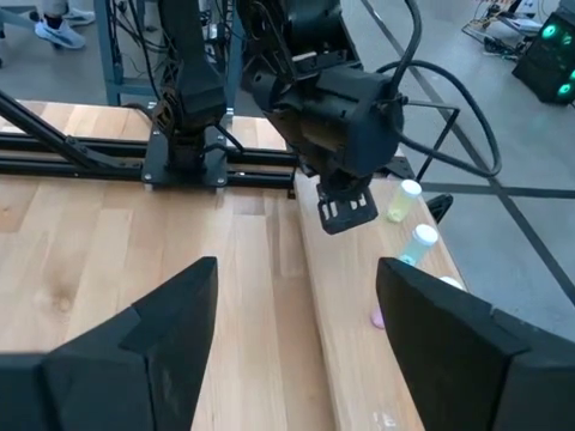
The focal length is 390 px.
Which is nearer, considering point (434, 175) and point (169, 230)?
point (169, 230)

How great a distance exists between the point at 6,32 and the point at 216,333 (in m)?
2.88

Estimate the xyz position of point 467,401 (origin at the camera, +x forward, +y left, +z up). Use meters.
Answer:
(0.070, -0.031, -0.033)

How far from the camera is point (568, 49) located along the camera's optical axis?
9.676 ft

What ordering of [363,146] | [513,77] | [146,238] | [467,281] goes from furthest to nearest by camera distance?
[513,77]
[467,281]
[146,238]
[363,146]

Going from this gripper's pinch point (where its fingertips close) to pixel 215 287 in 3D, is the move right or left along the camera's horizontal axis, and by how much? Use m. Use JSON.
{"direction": "left", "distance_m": 0.021}

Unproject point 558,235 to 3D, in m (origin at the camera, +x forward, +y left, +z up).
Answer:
(1.995, -1.337, -0.097)

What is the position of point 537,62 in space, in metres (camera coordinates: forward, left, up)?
(3.127, -1.949, 1.197)

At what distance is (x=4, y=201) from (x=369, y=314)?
504 mm

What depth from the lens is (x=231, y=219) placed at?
1.839 feet

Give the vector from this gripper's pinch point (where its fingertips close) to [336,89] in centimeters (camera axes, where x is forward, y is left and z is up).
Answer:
(19.3, -3.5, 11.5)

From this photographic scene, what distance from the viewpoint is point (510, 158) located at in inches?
94.51

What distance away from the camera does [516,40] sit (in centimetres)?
366.0

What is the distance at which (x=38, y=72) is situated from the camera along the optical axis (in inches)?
82.45

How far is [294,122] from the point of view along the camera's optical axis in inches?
13.48

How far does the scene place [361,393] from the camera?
38.3 centimetres

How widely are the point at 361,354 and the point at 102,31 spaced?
174.3cm

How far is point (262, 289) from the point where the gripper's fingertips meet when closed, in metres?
0.39

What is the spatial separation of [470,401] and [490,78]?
12.051 feet

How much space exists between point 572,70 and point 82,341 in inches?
145.36

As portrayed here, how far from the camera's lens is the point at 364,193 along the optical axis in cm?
39.5

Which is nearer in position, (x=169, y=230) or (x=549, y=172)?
(x=169, y=230)

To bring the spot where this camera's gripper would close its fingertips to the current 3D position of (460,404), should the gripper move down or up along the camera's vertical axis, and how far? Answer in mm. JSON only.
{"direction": "down", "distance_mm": 17}

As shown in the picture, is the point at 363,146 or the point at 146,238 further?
the point at 146,238

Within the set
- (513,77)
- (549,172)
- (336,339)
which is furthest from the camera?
(513,77)

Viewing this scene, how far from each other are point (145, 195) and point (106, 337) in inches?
20.99

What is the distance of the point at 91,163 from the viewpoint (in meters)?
0.54
